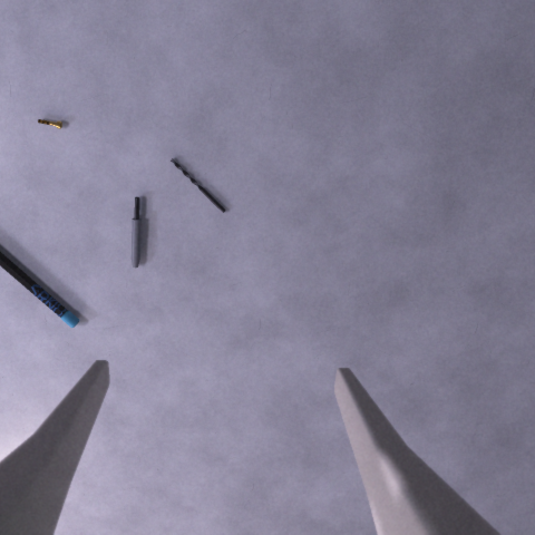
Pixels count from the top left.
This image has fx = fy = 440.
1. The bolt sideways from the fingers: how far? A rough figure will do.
Left 132mm
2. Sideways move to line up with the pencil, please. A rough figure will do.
Left 179mm
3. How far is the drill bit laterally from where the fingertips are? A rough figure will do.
Left 22mm
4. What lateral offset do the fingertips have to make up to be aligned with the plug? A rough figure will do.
Left 74mm
